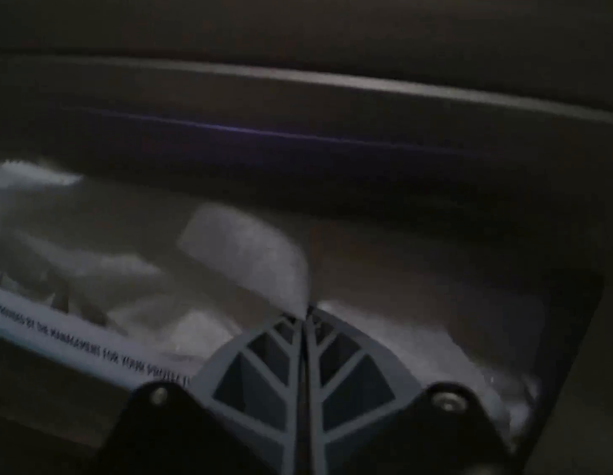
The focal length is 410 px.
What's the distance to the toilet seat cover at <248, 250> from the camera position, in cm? 12.7 centimetres
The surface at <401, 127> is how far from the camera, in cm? 8.5 centimetres
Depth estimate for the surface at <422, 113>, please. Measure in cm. 8.3 centimetres
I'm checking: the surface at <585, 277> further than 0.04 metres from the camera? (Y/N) Y
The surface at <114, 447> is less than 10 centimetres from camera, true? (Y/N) Y
